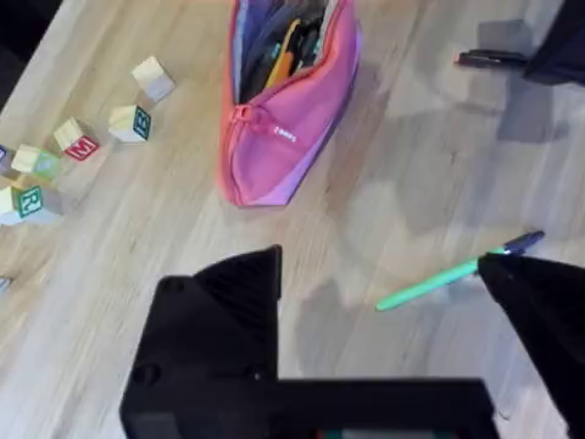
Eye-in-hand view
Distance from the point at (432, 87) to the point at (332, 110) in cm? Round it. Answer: 11 cm.
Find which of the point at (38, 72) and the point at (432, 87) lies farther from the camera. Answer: The point at (38, 72).
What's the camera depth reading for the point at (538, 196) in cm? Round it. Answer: 38 cm.
